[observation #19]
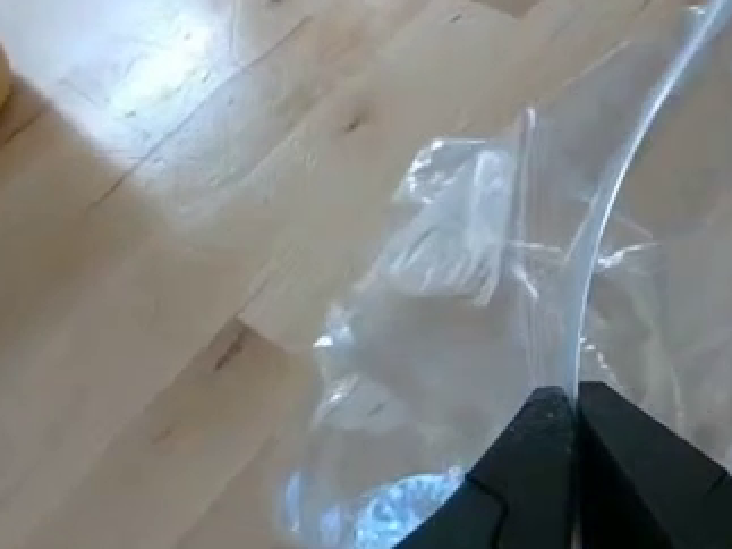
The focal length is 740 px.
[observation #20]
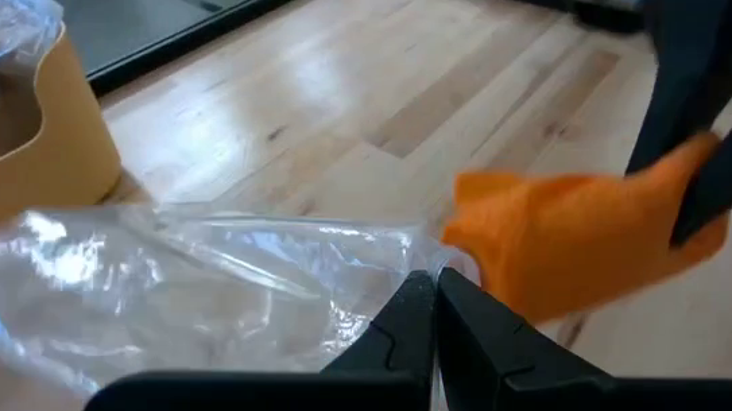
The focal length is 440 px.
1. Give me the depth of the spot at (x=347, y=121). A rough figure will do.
41cm.
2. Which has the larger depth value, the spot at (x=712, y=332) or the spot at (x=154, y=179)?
The spot at (x=154, y=179).
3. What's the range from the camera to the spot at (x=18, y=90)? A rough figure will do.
30cm.
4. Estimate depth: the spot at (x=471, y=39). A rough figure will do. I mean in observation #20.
49cm.
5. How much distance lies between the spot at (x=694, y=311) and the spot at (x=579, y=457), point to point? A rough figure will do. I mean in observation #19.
17cm.
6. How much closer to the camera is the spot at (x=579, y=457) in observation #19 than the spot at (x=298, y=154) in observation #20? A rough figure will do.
30cm.
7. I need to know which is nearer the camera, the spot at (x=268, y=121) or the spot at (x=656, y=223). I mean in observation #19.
The spot at (x=656, y=223).
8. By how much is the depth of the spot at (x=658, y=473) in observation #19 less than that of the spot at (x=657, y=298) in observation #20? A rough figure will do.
19cm.
